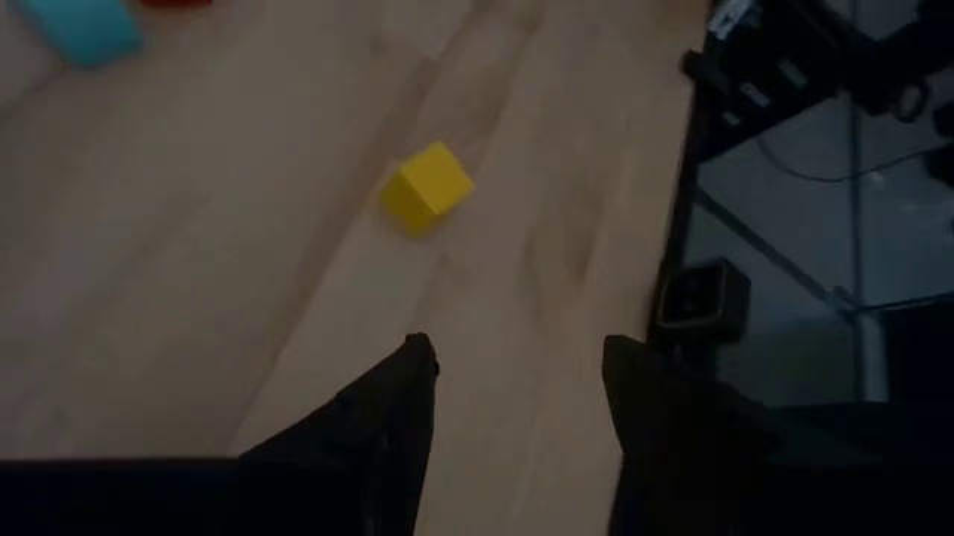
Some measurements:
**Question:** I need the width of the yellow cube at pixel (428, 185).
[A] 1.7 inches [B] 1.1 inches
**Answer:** [A] 1.7 inches

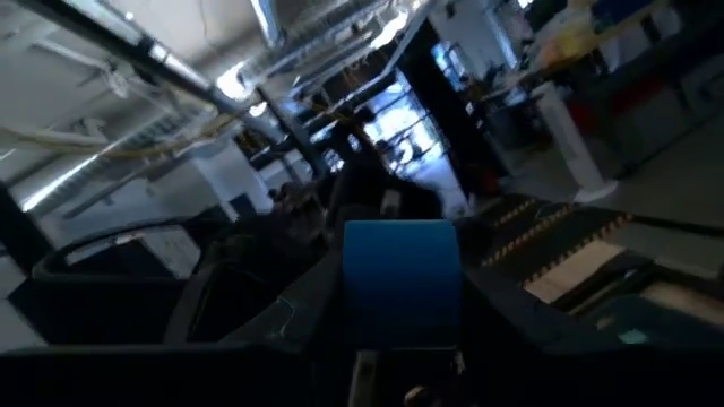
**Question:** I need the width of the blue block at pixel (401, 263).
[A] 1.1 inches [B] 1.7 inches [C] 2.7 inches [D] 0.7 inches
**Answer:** [A] 1.1 inches

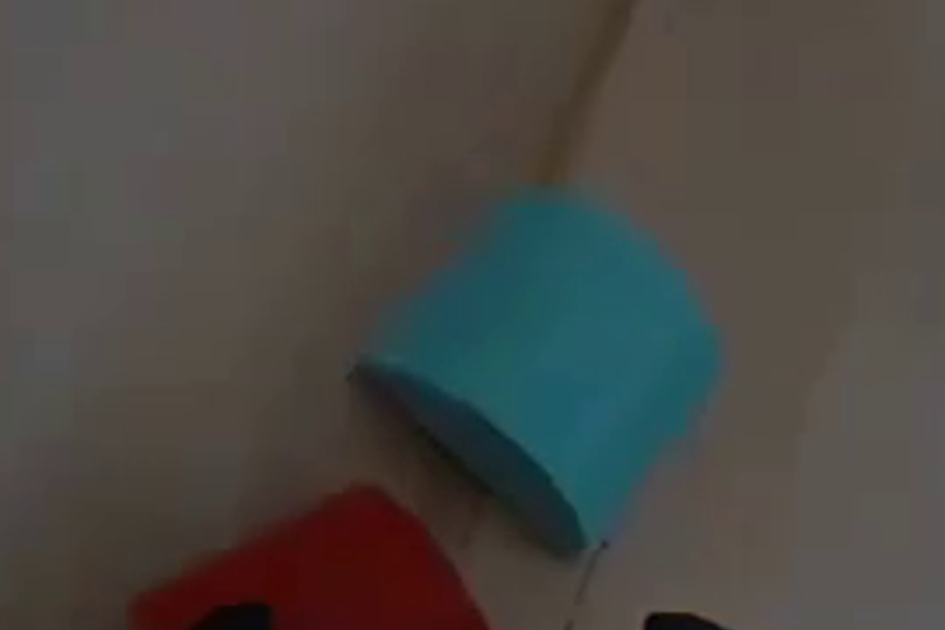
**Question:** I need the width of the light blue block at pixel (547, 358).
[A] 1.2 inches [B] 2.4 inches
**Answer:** [A] 1.2 inches

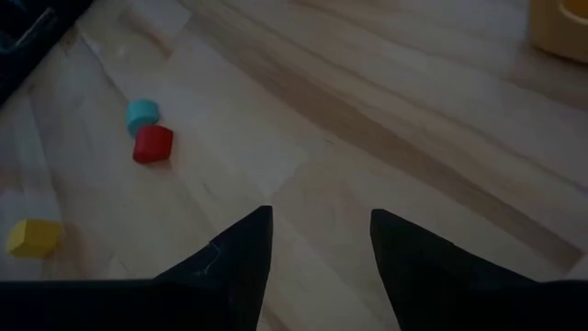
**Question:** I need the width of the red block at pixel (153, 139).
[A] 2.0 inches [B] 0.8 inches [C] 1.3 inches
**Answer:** [C] 1.3 inches

